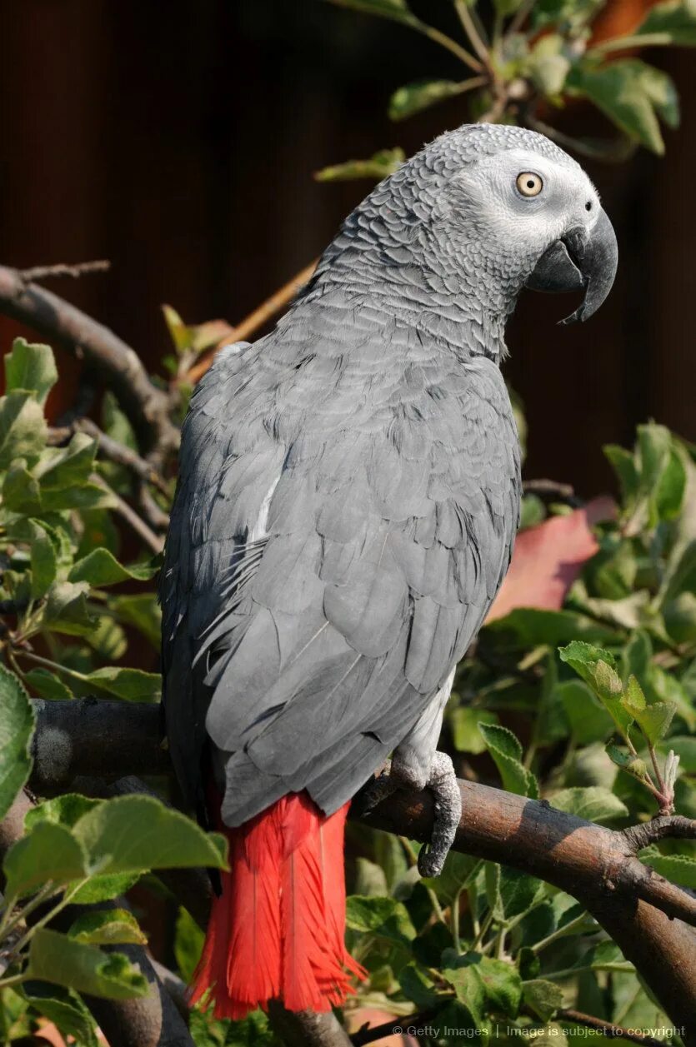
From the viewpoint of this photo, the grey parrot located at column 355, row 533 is 592 mm away.
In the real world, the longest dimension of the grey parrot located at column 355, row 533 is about 315 mm.
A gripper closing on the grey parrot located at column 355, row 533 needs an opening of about 114 mm.
